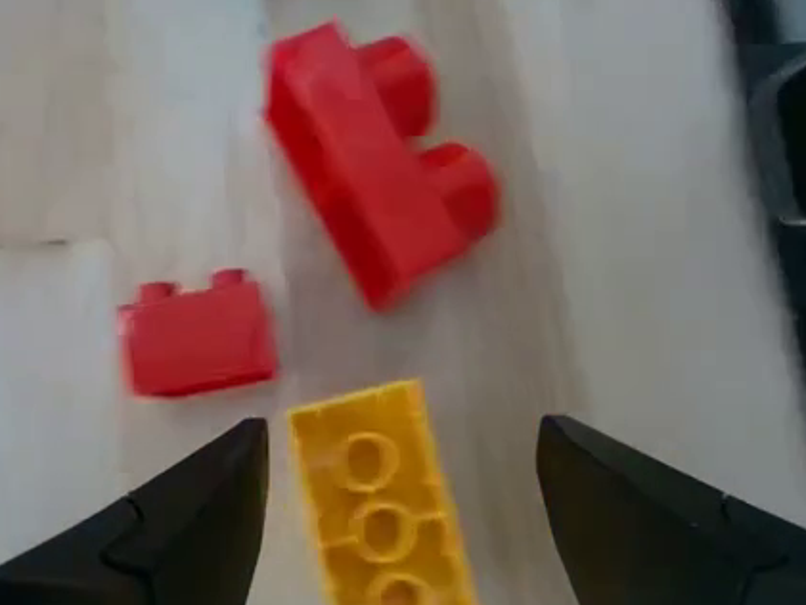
<question>How much is the width of the small red brick at 196,337? (Unit: cm) Format: JSON</question>
<answer>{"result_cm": 2.1}</answer>
<question>how long is the small red brick at 196,337
(Unit: cm) Format: JSON</question>
<answer>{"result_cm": 3.2}</answer>
<question>Quick check: how far is the larger red brick at 378,165 from the yellow brick at 383,538? (Unit: cm) Format: JSON</question>
<answer>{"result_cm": 8.4}</answer>
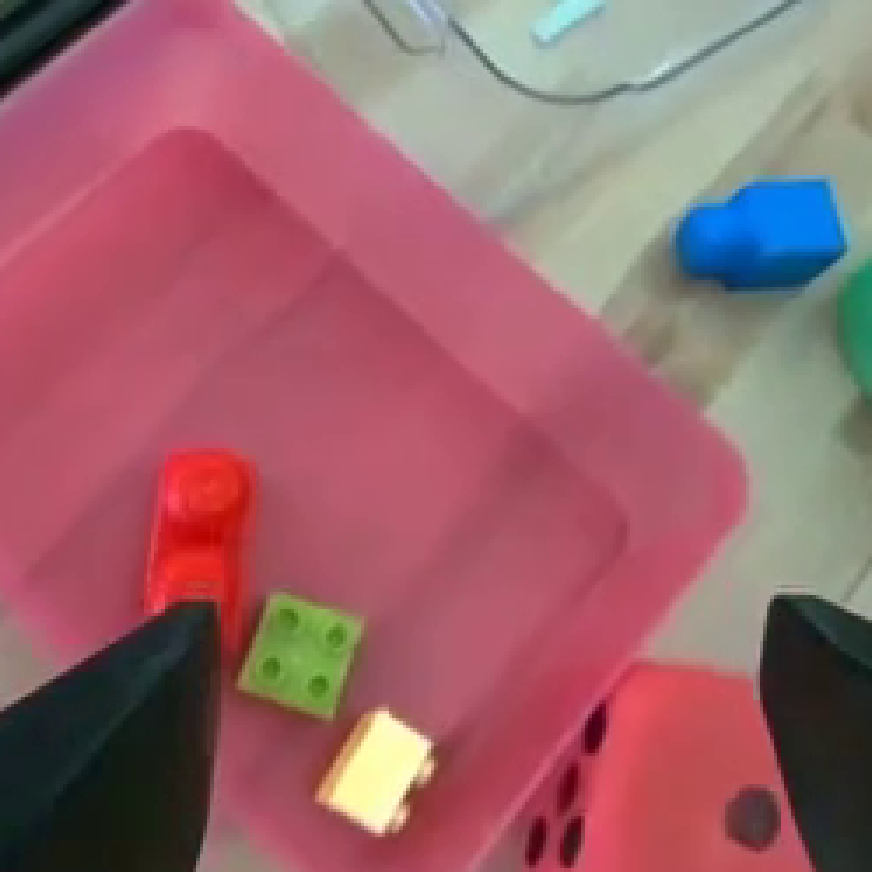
<question>How much is the width of the green brick at 302,649? (Unit: cm) Format: JSON</question>
<answer>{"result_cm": 3.2}</answer>
<question>Quick check: how far is the yellow brick at 379,768 from the green brick at 302,649? (Unit: cm) Format: JSON</question>
<answer>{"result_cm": 4.4}</answer>
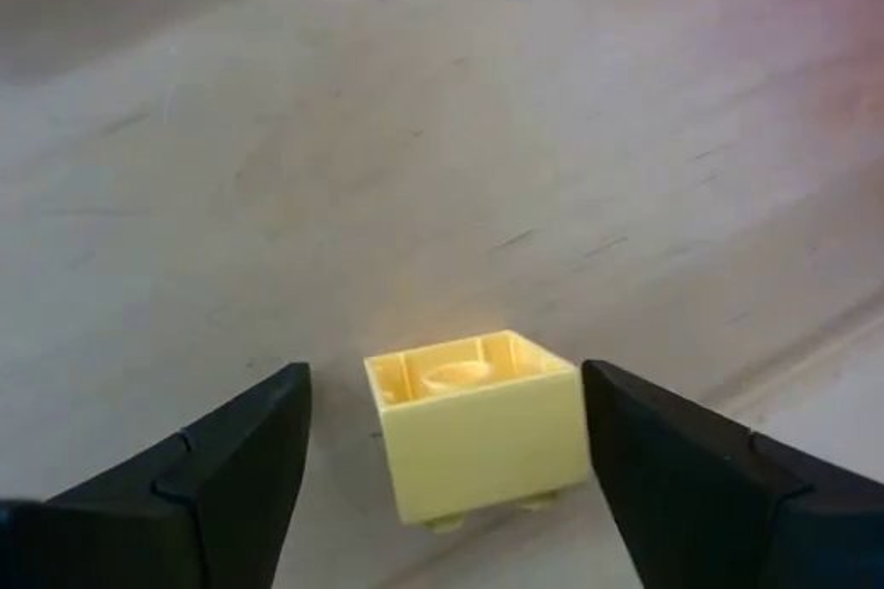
<question>How much is the width of the yellow brick? (Unit: cm) Format: JSON</question>
<answer>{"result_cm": 3.1}</answer>
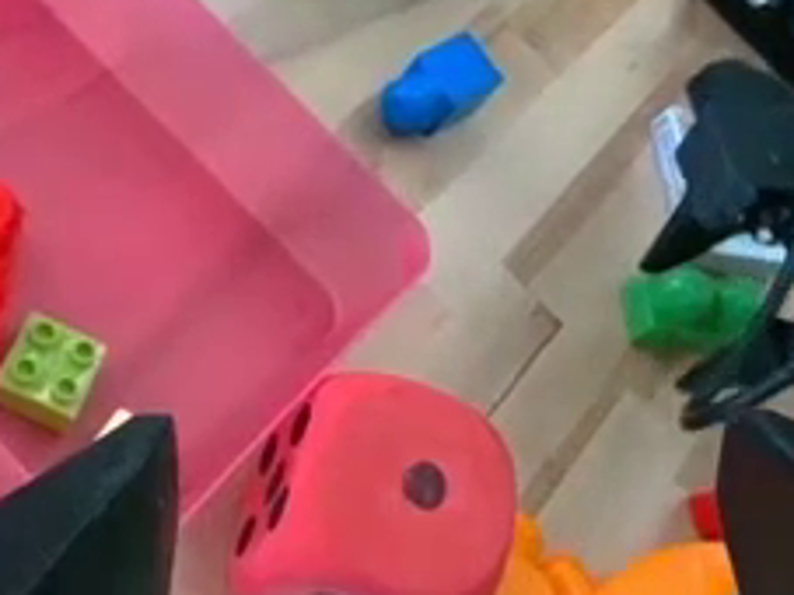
<question>How much is the width of the small yellow-green brick? (Unit: cm) Format: JSON</question>
<answer>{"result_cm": 3.3}</answer>
